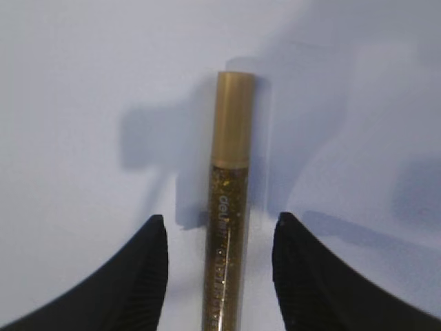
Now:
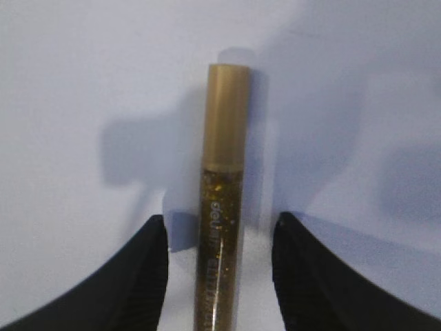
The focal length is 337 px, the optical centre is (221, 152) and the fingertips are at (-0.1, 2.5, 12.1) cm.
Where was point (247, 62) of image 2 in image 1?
[252, 69]
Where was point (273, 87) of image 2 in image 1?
[275, 92]
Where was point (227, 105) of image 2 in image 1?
[234, 108]
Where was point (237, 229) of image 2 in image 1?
[243, 221]
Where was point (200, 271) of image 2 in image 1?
[209, 260]
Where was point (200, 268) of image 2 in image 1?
[208, 258]
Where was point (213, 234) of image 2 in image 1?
[221, 225]
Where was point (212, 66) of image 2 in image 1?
[221, 73]
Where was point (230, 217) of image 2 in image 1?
[237, 210]
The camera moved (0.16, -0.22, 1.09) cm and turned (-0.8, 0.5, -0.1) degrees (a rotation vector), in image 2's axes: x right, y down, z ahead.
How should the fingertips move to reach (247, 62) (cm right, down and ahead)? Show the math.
Same point in image 1: (252, 69)
Lens distortion: small
Without the rotation = (252, 69) rotated by (0.8, -0.5, 0.1) degrees = (249, 64)
Shift in x = 249 − 247 = 2 px, too small to triangulate
Depth ≈ 11.0 cm
Right of the camera = (x − centre x) × depth / focal length = (247 − 221) × 11.0 / 337 = 0.8 cm
Down from the camera = (y − centre y) × depth / focal length = (62 − 152) × 11.0 / 337 = -2.9 cm
Offset = (right, down, depth) − fingertips = (0.8, -2.9, 11.0) − (-0.1, 2.5, 12.1) = (0.9, -5.4, -1.1) cm
If I closed now, would that point be between the fingertips? no
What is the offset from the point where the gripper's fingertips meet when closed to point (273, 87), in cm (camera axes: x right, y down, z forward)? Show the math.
Same point in image 1: (275, 92)
Lens distortion: small
Without the rotation = (275, 92) rotated by (0.8, -0.5, 0.1) degrees = (272, 87)
Shift in x = 272 − 273 = -1 px, too small to triangulate
Depth ≈ 11.0 cm
Right of the camera = (x − centre x) × depth / focal length = (273 − 221) × 11.0 / 337 = 1.7 cm
Down from the camera = (y − centre y) × depth / focal length = (87 − 152) × 11.0 / 337 = -2.1 cm
Offset = (right, down, depth) − fingertips = (1.7, -2.1, 11.0) − (-0.1, 2.5, 12.1) = (1.8, -4.6, -1.1) cm
If I closed now, would that point be between the fingertips? no
